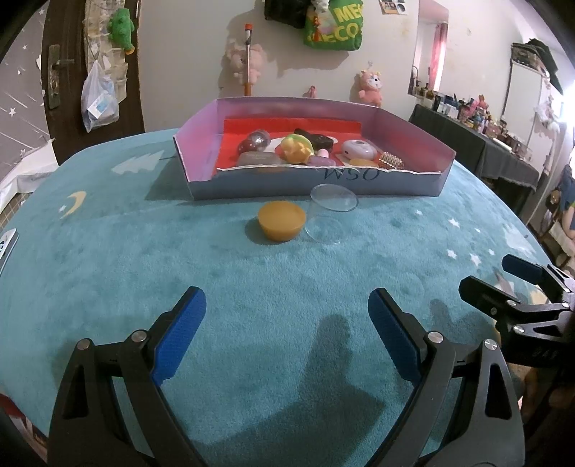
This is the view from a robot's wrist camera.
(1) Let me know the depth of the round amber plastic cap located at <281, 225>. A rough figure will do.
Solution: 16 centimeters
(2) How much distance separates the camera from the shallow pink cardboard box located at <403, 180>? A rough figure will do.
Solution: 22 centimeters
(3) What depth would a depth sensor at the camera report for the spot at pixel <450, 337>? A rough figure will do.
Solution: 11 centimeters
(4) Given the spot at pixel <314, 295> and the spot at pixel <445, 248>, return the one closer to the camera.
Solution: The spot at pixel <314, 295>
(5) which one is more distant the spot at pixel <399, 122> or the spot at pixel <419, 331>
Solution: The spot at pixel <399, 122>
(6) How far is the round amber plastic cap located at <281, 225> located from the shallow pink cardboard box located at <403, 180>? A rough figure will do.
Solution: 15 centimeters
(7) Estimate depth: the spot at pixel <163, 84>. A rough figure will do.
Solution: 97 centimeters
(8) Depth estimate for the spot at pixel <281, 331>, please. A rough figure will do.
Solution: 12 centimeters
